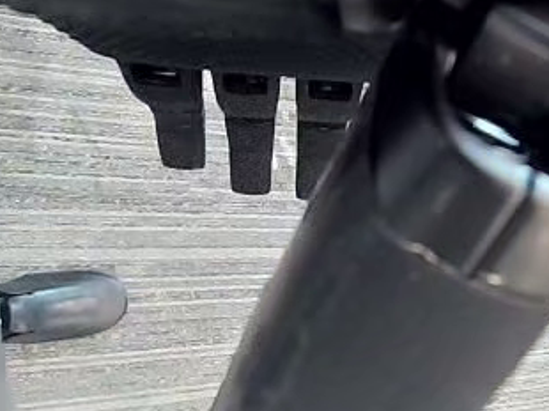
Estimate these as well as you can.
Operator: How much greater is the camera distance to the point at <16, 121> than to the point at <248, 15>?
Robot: 54.5 centimeters.
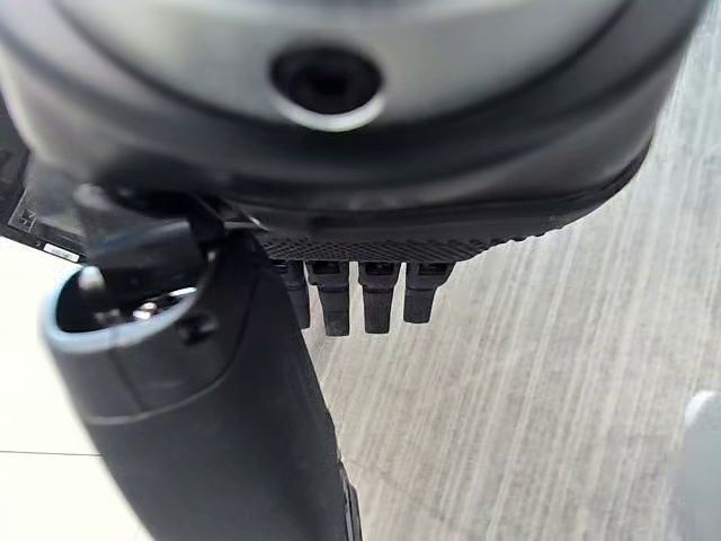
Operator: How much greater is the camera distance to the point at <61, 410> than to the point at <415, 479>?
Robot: 15.7 centimeters.
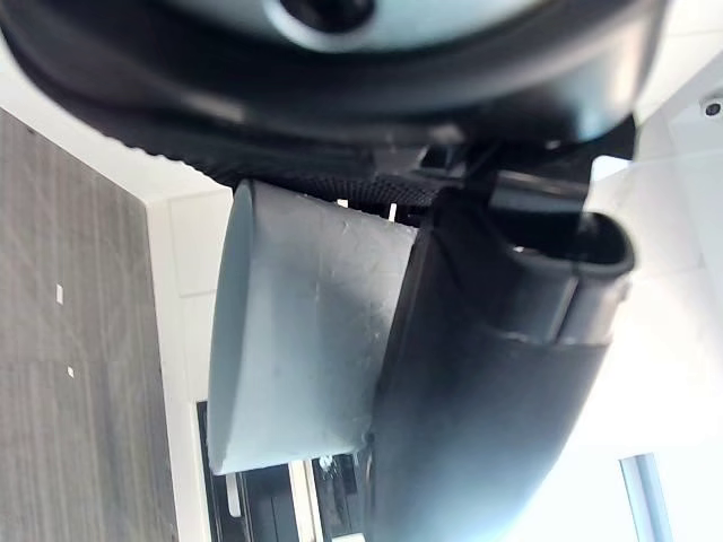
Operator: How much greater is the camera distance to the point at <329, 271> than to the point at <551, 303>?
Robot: 3.5 centimeters.
